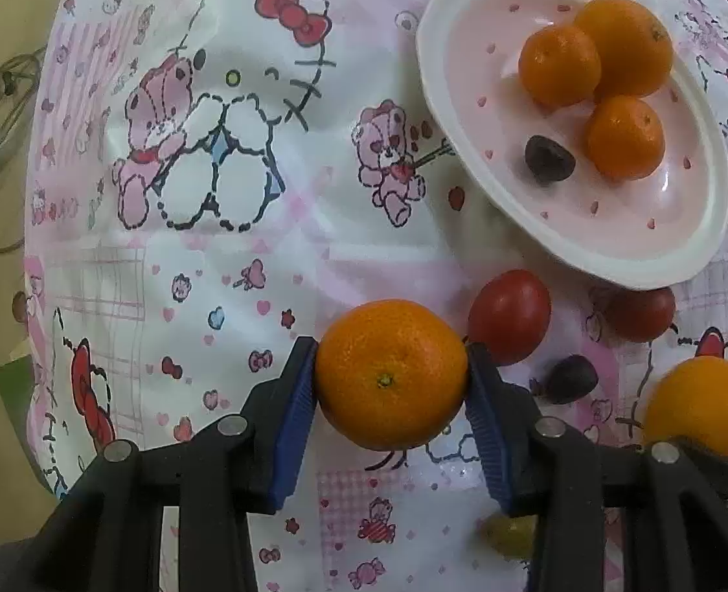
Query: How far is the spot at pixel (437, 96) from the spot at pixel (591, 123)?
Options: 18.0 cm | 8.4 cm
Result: 8.4 cm
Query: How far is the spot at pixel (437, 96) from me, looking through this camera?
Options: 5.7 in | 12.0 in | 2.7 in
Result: 5.7 in
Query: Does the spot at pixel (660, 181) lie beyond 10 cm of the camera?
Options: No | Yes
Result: Yes
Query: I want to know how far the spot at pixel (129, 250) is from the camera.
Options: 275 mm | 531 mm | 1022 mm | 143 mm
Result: 143 mm
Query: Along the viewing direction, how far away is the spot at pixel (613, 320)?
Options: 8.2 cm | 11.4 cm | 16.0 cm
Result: 16.0 cm
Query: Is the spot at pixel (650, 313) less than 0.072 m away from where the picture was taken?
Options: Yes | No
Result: No
